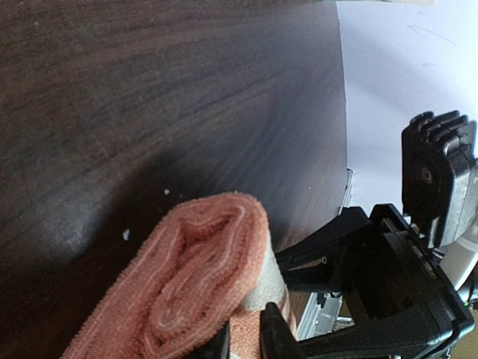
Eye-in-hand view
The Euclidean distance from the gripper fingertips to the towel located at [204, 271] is 1.3 inches.
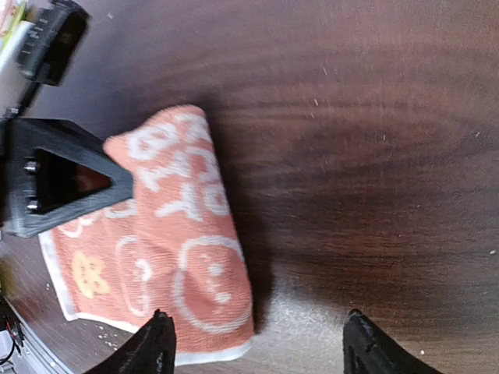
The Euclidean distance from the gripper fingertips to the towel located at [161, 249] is 2.5 inches.
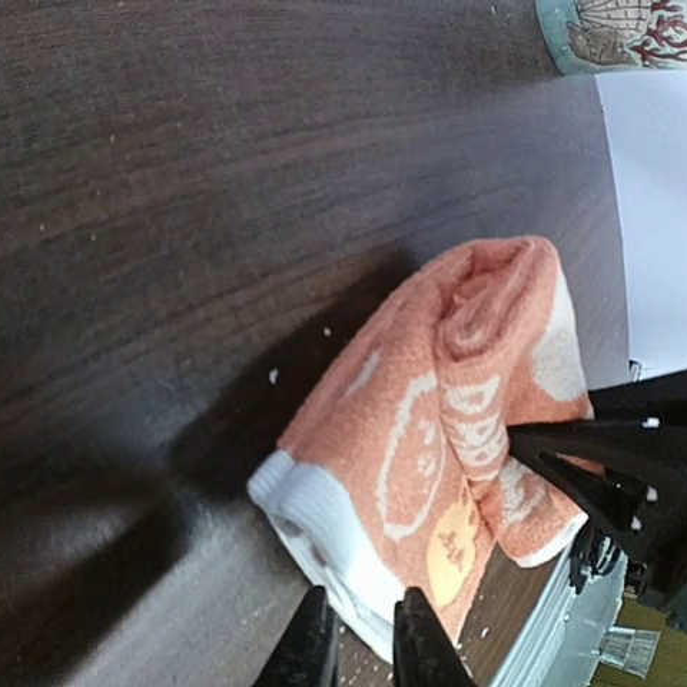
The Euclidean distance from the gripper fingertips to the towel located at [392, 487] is 1.4 inches.
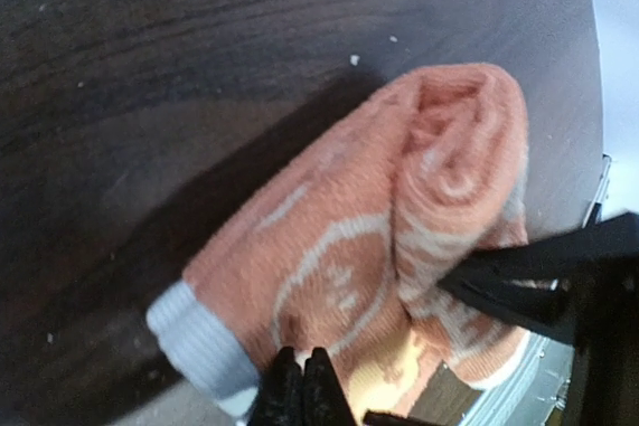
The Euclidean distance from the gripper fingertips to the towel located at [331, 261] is 1.3 inches.
